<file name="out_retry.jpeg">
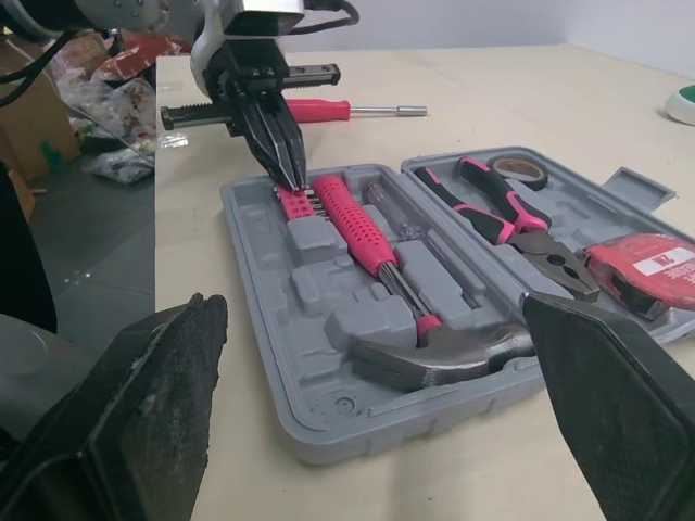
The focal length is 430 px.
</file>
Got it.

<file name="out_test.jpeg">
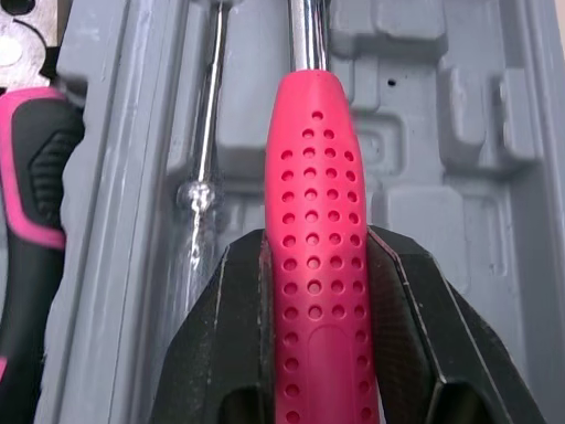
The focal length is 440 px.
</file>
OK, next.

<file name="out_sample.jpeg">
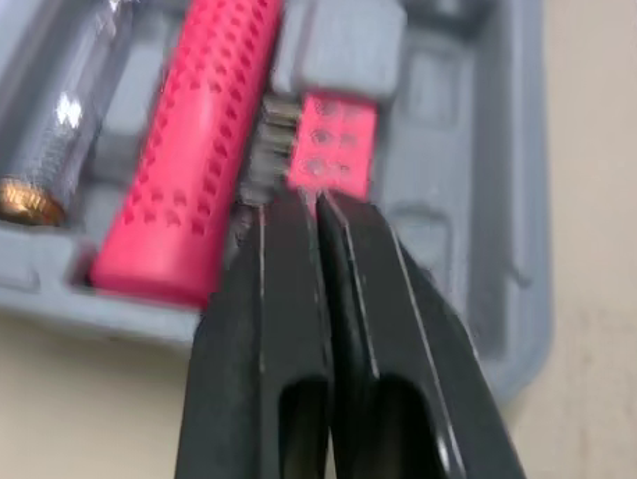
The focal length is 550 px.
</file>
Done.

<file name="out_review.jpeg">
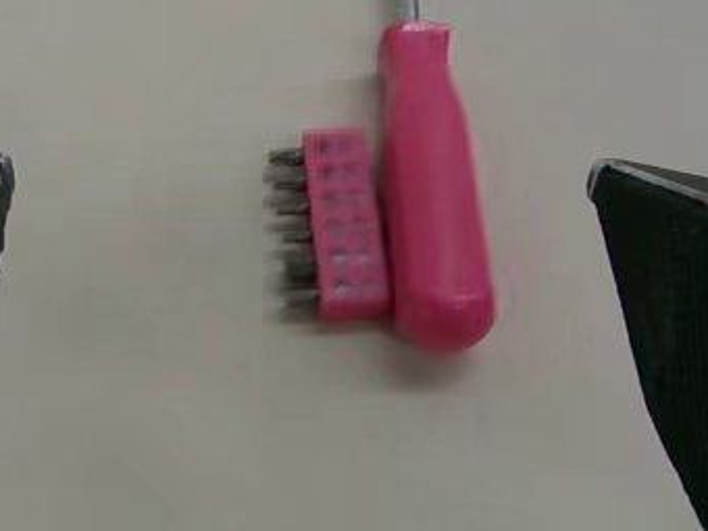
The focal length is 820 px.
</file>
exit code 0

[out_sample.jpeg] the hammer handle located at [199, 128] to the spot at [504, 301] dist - 3in
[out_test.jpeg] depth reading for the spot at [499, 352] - 2in
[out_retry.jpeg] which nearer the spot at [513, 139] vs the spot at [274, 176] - The spot at [274, 176]
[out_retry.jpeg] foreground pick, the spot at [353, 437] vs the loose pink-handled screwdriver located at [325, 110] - The spot at [353, 437]
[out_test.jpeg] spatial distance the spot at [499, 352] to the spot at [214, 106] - 4in
